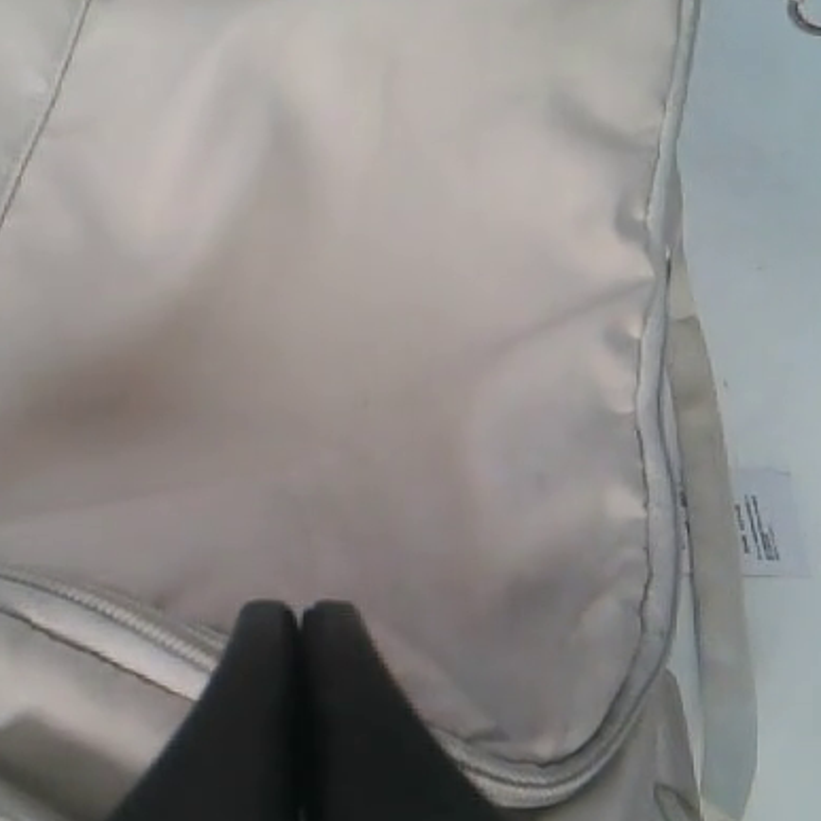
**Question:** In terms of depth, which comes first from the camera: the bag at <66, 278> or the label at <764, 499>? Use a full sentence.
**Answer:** Of the bag at <66, 278> and the label at <764, 499>, the one in front from the camera's view is the bag.

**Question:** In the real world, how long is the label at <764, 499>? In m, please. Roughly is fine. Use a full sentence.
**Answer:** Physically, the label at <764, 499> is about 0.05 m in length.

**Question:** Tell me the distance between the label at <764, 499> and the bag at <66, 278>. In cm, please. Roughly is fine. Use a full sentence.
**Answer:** The actual distance between the label at <764, 499> and the bag at <66, 278> is close to 33 cm.

